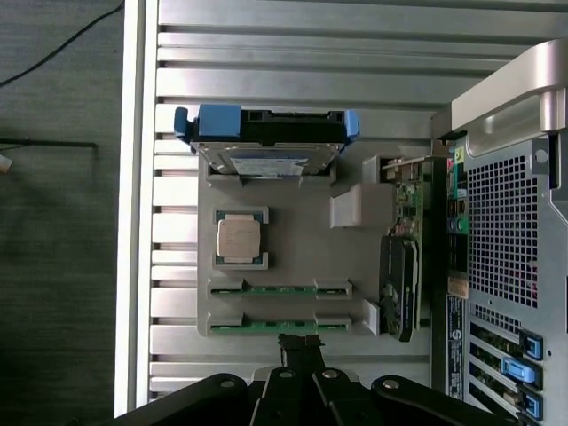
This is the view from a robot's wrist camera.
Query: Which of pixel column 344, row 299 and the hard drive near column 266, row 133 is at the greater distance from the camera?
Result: Pixel column 344, row 299.
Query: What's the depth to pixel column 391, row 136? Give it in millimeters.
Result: 385 mm.
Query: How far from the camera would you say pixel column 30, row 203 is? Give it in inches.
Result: 47.7 in.
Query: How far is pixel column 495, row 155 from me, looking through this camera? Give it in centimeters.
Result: 28.9 cm.
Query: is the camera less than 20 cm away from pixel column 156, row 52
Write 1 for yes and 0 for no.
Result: 0
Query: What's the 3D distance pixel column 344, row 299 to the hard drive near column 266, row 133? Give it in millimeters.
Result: 216 mm.
